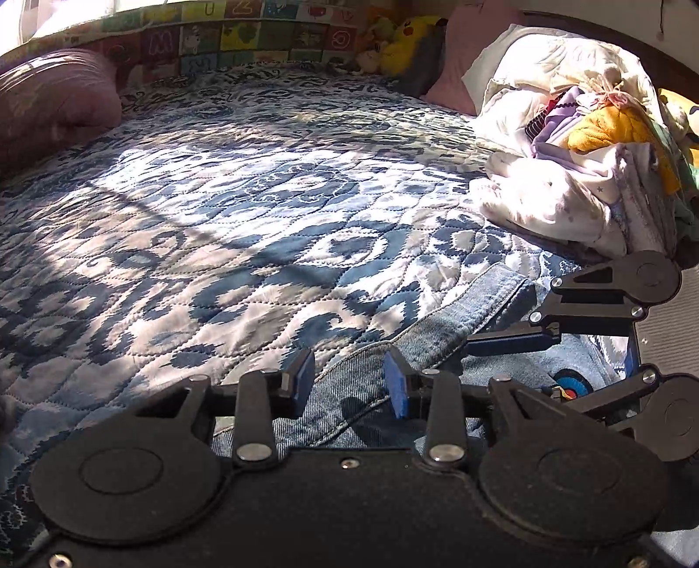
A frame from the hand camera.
The camera is separated from pixel 570,503 by 3.6 centimeters.
Along the camera's viewing axis, pixel 180,96 is 92.8 centimeters out.
The range from the camera to pixel 437,446 is 6.1 centimeters.
For pixel 452,396 versus pixel 296,158, the deeper object is pixel 296,158.
The range from the camera to pixel 416,454 is 6.1 centimeters.
The distance between the camera and pixel 311,289 comes out to 25.8 centimeters.
